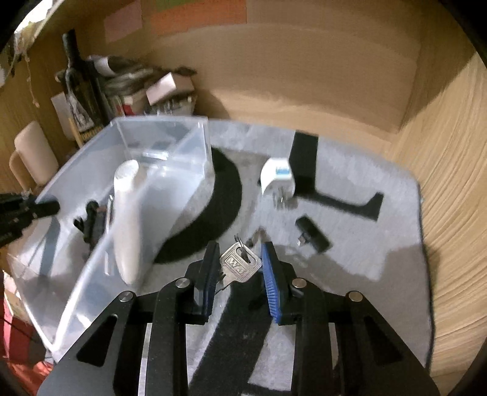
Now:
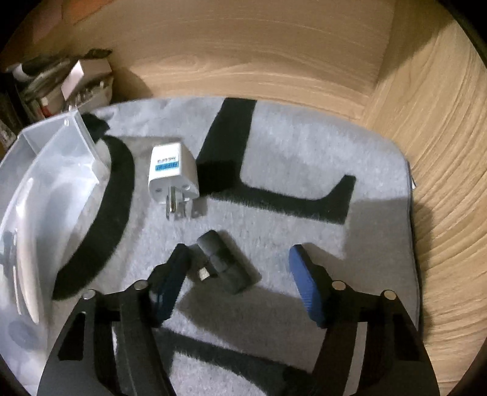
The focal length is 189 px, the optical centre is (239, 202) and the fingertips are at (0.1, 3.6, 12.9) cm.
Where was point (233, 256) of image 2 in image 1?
[317, 231]
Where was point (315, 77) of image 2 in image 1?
[358, 120]
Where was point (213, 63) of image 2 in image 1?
[284, 101]
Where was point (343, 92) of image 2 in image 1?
[377, 132]
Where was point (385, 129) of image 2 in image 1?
[405, 162]
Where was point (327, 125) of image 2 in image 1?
[366, 158]
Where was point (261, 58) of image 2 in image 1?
[320, 101]
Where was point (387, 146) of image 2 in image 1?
[405, 174]
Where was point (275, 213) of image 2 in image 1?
[338, 211]
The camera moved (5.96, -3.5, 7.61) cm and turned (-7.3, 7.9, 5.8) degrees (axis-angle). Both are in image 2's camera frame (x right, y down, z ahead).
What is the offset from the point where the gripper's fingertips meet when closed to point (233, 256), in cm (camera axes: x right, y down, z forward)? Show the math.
Match in image 1: (317, 231)
Lens distortion: too large to triangulate
Estimated depth ≈ 11.5 cm
Right of the camera = (x - centre x) × depth / focal length = (233 - 239) × 11.5 / 189 = -0.4 cm
Down from the camera = (y - centre y) × depth / focal length = (256 - 202) × 11.5 / 189 = 3.3 cm
From the fingertips = (right, down, depth) - fingertips = (-0.4, 3.3, 11.5) - (0.1, 3.6, 12.9) = (-0.5, -0.3, -1.4) cm
Between the fingers? yes
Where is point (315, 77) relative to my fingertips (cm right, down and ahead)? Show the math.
Match in image 1: (358, 120)
Lens distortion: too large to triangulate
Estimated depth ≈ 20.8 cm
Right of the camera ≈ 10.9 cm
Down from the camera ≈ -17.7 cm
From the fingertips = (right, down, depth) - fingertips = (10.9, -17.7, 20.8) - (0.1, 3.6, 12.9) = (10.8, -21.3, 7.9) cm
Between the fingers? no
